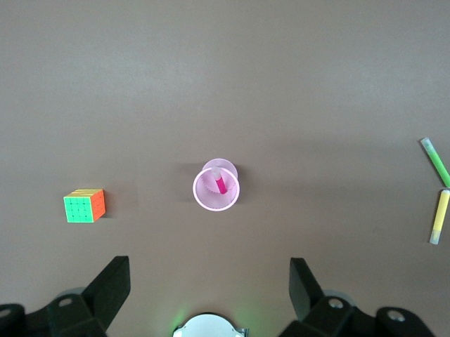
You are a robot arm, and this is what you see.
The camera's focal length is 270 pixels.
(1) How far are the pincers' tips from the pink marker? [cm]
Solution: 34.9 cm.
